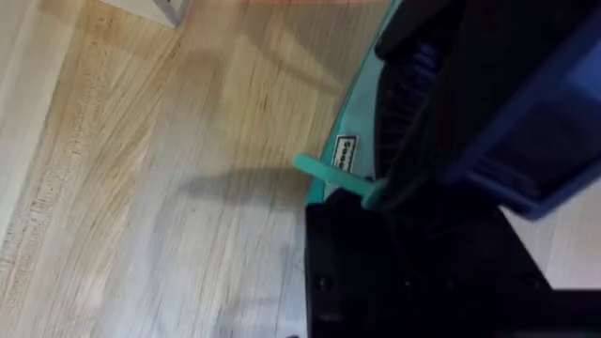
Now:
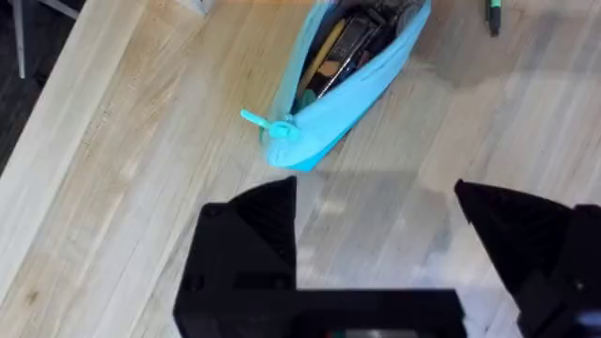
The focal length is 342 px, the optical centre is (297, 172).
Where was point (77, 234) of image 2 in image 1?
out of view
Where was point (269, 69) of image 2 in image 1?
[294, 93]
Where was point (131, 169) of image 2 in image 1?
[97, 290]
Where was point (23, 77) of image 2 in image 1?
out of view
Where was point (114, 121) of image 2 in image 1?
[52, 216]
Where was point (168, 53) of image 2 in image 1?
[126, 91]
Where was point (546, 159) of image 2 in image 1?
out of view
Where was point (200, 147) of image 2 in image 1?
[207, 233]
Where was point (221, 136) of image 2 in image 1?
[238, 209]
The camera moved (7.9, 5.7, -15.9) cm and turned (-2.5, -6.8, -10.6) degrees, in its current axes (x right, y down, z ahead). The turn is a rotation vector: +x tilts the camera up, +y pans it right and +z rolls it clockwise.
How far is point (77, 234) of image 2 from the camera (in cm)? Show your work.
Match in image 1: out of view, so can't triangulate
Estimated depth ≈ 45.3 cm
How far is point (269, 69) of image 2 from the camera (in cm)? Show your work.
Match in image 1: (294, 93)
Lens distortion: small
Without the rotation = (294, 93) rotated by (2.5, 6.8, 10.6) degrees = (351, 81)
Parallax in x = 351 − 269 = 82 px
Pixels from centre = 351 − 297 = 54 px
Depth = (focal length × move right − pixels from centre × move ahead) / parallax = (342 × 7.9 − 54 × (-15.9)) / 82 = (2701.8 − (-858.6)) / 82 = 3560.4 / 82 = 43.4 cm
